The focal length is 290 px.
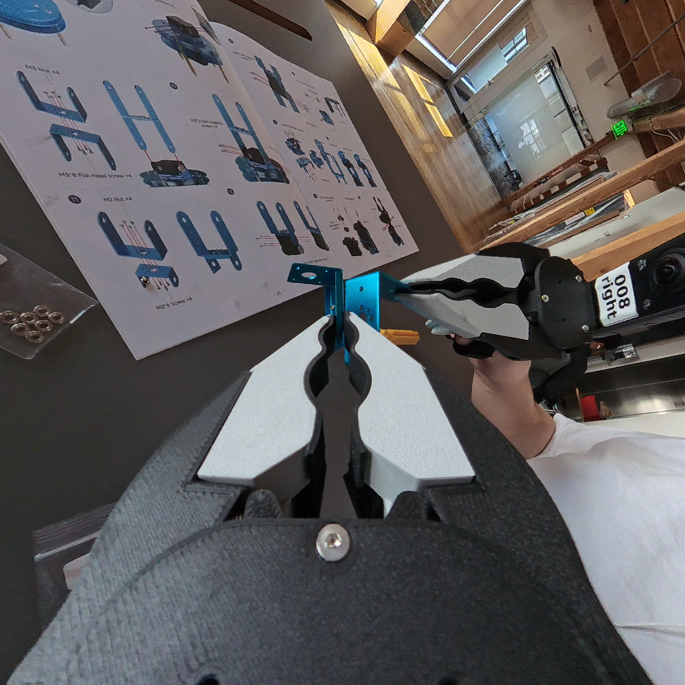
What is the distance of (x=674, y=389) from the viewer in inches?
144.47

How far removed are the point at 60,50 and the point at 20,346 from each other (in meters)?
0.188

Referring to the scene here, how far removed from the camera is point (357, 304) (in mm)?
168

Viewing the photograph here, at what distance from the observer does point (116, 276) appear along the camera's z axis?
0.521 feet

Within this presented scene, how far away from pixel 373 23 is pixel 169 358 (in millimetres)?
6758

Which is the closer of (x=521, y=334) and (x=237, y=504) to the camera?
(x=237, y=504)

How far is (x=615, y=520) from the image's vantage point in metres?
0.232

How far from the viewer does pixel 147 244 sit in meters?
0.175

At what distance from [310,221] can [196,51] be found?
157mm

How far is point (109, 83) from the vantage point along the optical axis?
0.188m

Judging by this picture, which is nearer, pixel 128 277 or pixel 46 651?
pixel 46 651

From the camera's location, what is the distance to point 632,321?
19.4 centimetres

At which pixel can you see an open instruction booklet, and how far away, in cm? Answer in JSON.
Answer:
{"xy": [185, 148], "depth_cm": 20.9}

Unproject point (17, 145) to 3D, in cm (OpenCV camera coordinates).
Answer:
(-16.6, -10.1, 14.7)

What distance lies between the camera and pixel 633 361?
4.012m

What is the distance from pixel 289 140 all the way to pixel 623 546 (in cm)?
46.7

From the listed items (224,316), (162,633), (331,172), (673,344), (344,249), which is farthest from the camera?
(673,344)

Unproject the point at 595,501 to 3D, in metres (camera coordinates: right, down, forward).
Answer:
(0.220, 0.138, 0.250)
